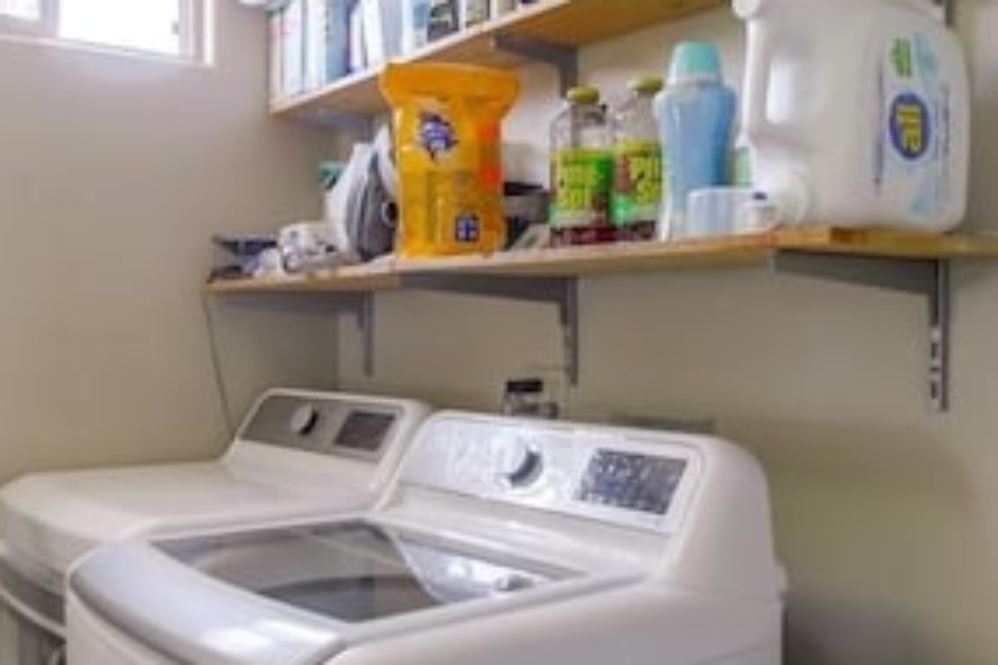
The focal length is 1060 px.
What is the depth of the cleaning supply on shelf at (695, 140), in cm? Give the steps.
Edges: (683, 40), (683, 234)
True span ≈ 25.3 cm
Span in the image = 234 - 40 = 194 px
Depth = focal length · true span / span in the image = 1060 · 25.3 / 194 = 138.2 cm
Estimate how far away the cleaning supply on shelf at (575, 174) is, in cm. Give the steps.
Edges: (582, 84), (579, 244)
True span ≈ 23.4 cm
Span in the image = √((582 - 579)² + (244 - 84)²) = 160 px
Depth = focal length · true span / span in the image = 1060 · 23.4 / 160 = 155.0 cm
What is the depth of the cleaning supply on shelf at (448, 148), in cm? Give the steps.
Edges: (448, 61), (448, 256)
True span ≈ 31.9 cm
Span in the image = 256 - 61 = 195 px
Depth = focal length · true span / span in the image = 1060 · 31.9 / 195 = 173.4 cm
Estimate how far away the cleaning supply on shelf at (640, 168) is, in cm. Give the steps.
Edges: (638, 78), (636, 240)
True span ≈ 23.1 cm
Span in the image = √((638 - 636)² + (240 - 78)²) = 162 px
Depth = focal length · true span / span in the image = 1060 · 23.1 / 162 = 151.1 cm
